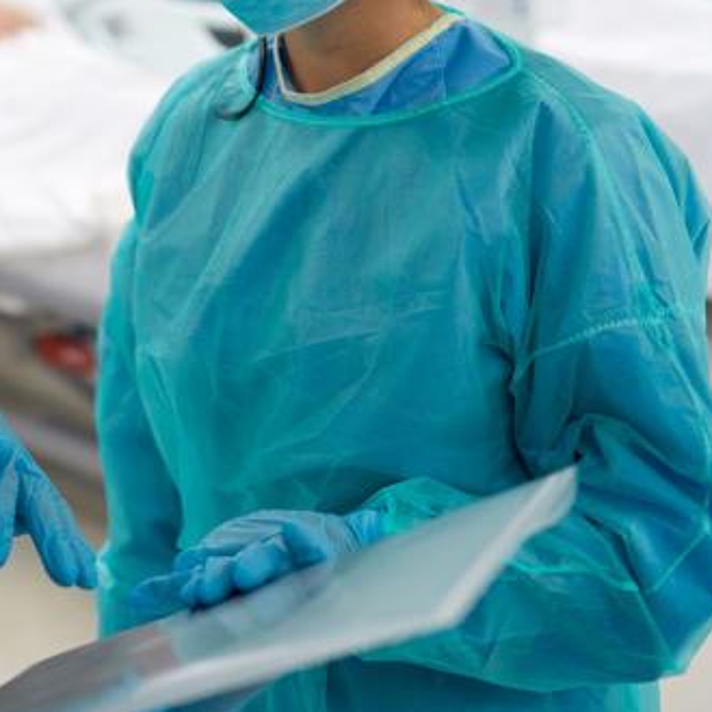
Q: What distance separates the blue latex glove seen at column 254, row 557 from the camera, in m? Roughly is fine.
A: Approx. 1.5 m.
